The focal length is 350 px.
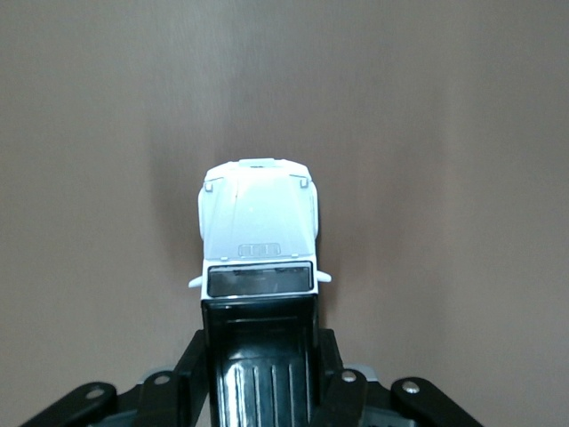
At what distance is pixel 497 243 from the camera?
0.180m

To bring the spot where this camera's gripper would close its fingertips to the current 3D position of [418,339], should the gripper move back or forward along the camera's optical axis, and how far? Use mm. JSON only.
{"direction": "forward", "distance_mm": 20}

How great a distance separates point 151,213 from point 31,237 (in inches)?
2.37

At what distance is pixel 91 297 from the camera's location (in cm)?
17.3

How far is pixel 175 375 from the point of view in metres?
0.117

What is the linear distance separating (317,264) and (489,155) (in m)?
0.104

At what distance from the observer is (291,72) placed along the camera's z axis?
0.541 ft

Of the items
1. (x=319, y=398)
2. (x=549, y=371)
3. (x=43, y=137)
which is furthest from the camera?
(x=549, y=371)

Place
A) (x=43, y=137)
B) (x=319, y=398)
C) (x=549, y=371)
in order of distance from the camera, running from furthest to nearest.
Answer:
(x=549, y=371)
(x=43, y=137)
(x=319, y=398)

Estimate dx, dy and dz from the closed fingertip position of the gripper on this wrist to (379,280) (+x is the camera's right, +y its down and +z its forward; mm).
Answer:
(58, -29, 15)

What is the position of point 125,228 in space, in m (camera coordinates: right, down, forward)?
(-0.080, 0.005, 0.170)

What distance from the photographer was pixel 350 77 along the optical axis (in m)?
0.167

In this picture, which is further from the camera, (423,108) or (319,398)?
(423,108)

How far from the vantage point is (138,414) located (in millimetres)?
91

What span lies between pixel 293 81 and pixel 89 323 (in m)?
0.159

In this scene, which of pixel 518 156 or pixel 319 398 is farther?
pixel 518 156

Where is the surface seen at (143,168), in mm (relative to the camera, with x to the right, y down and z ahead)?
(-70, -24, 167)

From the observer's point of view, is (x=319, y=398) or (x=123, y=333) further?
(x=123, y=333)

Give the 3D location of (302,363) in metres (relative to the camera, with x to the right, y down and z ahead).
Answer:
(0.006, 0.057, 0.133)

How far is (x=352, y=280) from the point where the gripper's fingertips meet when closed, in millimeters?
55

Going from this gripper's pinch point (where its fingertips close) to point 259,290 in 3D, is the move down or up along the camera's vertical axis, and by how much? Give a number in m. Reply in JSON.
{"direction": "up", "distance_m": 0.034}

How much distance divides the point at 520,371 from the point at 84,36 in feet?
0.926

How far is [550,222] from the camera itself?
7.10 inches

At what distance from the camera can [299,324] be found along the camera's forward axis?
0.439 ft

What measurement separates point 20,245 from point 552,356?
0.939 feet

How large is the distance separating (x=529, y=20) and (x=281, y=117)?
13.1cm

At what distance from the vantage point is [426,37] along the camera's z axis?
166mm
